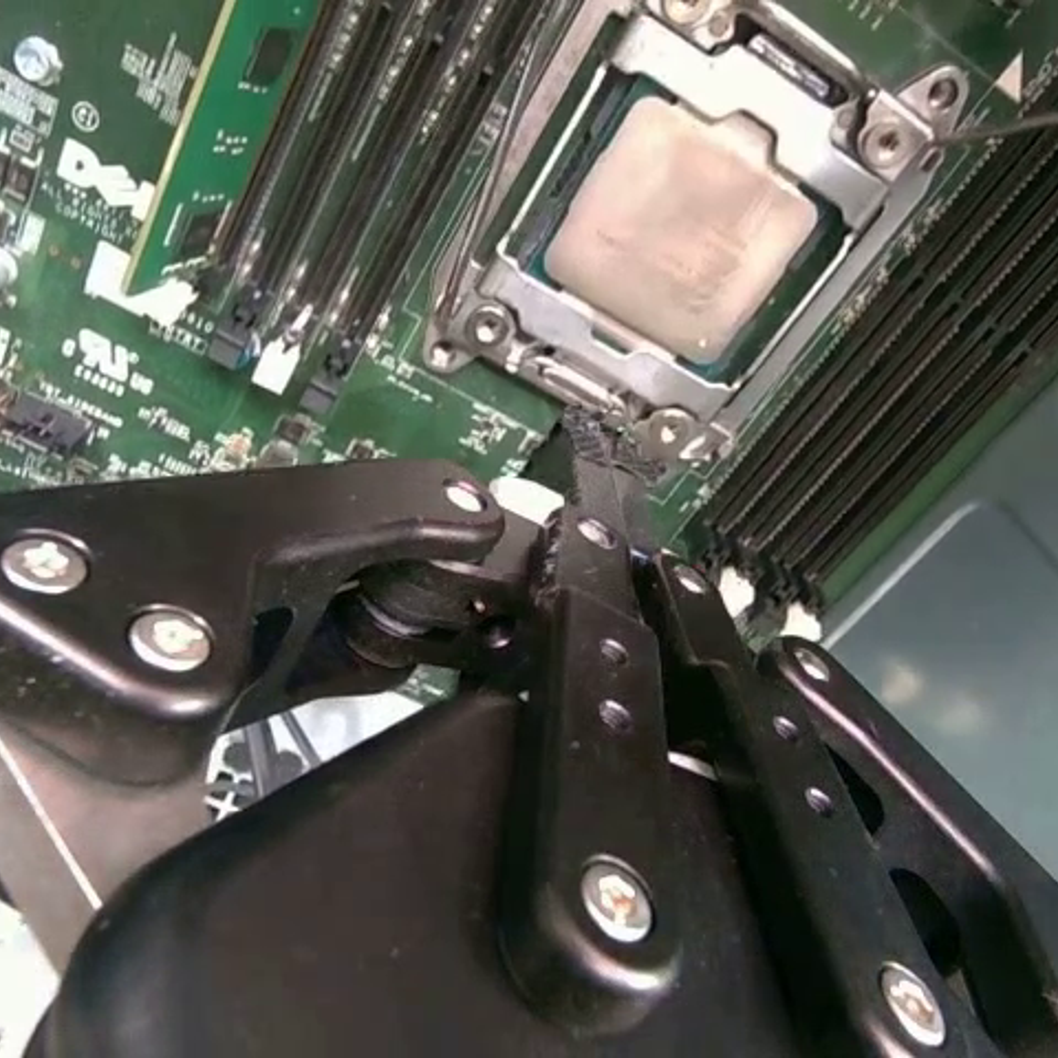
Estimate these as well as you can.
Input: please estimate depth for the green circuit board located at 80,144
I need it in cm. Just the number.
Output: 17.1
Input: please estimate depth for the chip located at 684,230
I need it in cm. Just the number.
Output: 16.9
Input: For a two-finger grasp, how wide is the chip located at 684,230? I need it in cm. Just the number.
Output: 4.3
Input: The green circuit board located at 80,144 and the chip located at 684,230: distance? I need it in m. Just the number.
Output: 0.120
